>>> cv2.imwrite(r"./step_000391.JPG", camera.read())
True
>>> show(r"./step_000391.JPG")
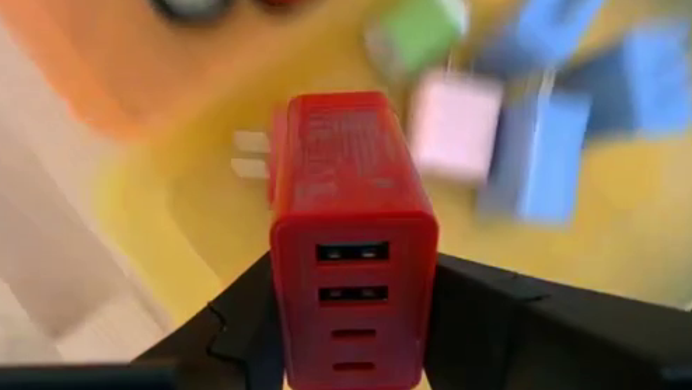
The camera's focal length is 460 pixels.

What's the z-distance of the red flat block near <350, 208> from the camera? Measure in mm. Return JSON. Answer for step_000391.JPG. {"result_mm": 73}
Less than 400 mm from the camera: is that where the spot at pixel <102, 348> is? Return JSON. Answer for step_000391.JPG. {"result": true}
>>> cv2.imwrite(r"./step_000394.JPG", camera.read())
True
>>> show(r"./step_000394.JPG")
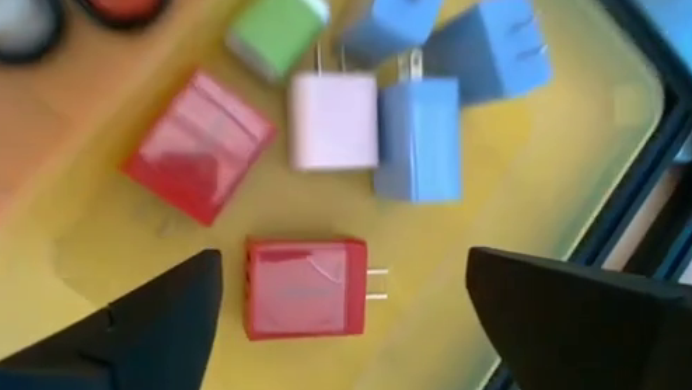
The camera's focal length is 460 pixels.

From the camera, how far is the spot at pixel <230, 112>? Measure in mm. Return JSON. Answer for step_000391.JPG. {"result_mm": 230}
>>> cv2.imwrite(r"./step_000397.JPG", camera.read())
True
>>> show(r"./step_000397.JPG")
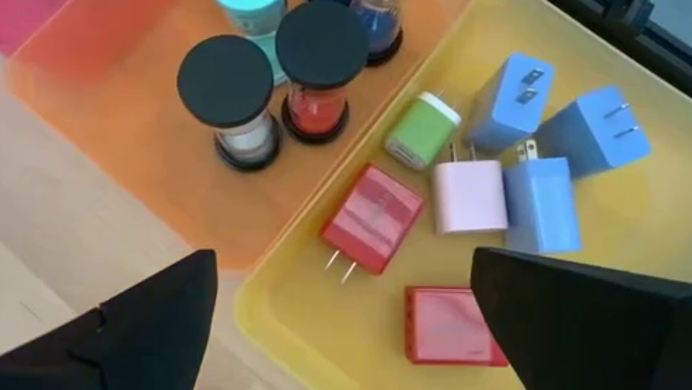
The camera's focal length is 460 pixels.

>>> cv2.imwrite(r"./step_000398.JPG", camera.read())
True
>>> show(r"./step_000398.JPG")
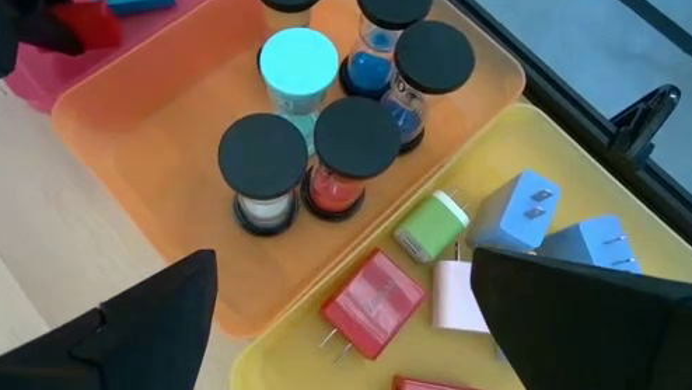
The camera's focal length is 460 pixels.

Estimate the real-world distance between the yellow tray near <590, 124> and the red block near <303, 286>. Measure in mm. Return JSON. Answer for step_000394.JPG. {"result_mm": 212}
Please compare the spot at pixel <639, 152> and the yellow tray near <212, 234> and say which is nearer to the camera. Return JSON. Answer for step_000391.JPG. {"result": "yellow tray near <212, 234>"}
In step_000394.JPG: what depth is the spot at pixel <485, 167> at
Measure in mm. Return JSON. {"result_mm": 276}
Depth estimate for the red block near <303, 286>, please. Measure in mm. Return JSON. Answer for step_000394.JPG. {"result_mm": 207}
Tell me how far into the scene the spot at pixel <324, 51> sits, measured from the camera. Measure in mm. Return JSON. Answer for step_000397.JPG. {"result_mm": 222}
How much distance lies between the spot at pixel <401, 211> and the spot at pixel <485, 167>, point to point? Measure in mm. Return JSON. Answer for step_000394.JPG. {"result_mm": 60}
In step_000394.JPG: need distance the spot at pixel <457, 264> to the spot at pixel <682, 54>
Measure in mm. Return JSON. {"result_mm": 197}
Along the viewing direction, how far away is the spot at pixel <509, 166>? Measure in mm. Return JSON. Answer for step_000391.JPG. {"result_mm": 221}
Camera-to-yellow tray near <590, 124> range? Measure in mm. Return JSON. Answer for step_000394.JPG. {"result_mm": 297}
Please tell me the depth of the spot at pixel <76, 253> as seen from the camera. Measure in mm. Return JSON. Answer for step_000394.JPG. {"result_mm": 199}
